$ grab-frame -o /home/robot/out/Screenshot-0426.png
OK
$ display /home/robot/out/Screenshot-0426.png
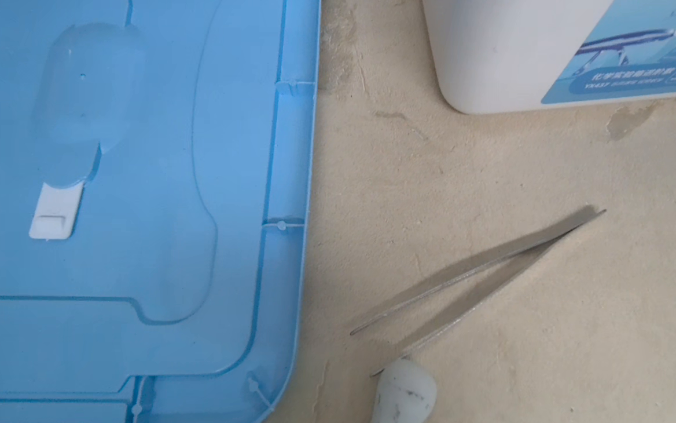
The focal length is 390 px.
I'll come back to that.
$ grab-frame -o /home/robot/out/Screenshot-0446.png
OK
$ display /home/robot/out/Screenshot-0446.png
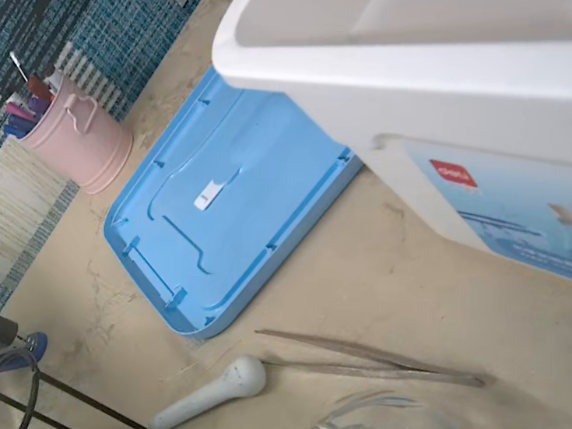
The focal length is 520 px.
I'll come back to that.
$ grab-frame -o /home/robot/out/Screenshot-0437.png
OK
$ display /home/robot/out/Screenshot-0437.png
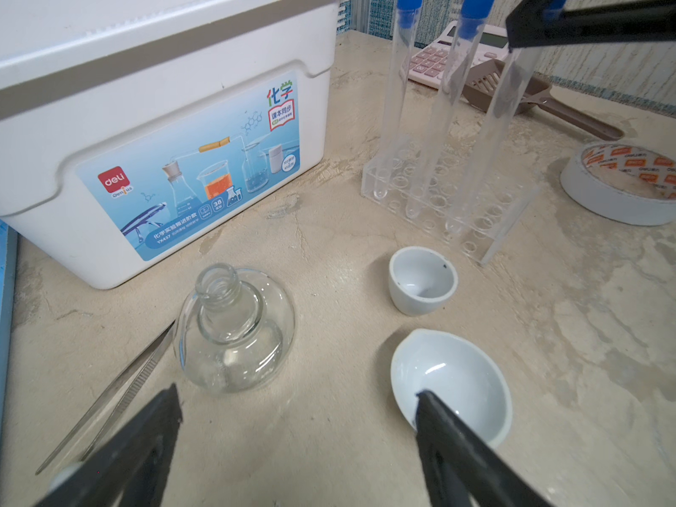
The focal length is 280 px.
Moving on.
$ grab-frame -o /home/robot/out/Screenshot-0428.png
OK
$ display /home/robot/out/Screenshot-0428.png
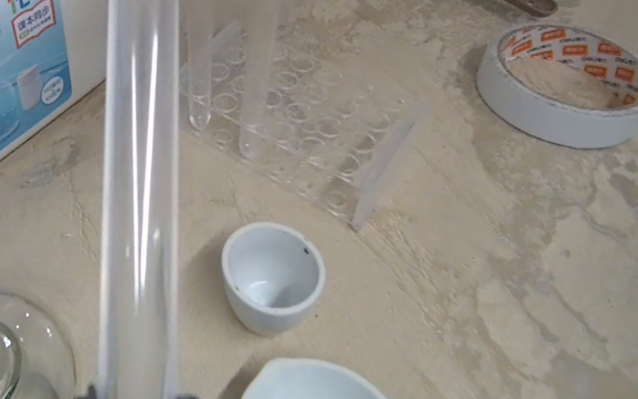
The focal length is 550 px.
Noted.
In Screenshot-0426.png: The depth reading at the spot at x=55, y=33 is 248 mm.
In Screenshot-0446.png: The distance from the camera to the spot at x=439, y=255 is 347 mm.
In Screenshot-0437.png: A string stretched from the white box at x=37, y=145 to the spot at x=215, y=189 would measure 121 mm.
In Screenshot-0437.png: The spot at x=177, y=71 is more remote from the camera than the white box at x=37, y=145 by 32 mm.
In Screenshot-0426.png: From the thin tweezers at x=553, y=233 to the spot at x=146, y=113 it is 220 mm.
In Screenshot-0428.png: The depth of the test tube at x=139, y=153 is 98 mm.
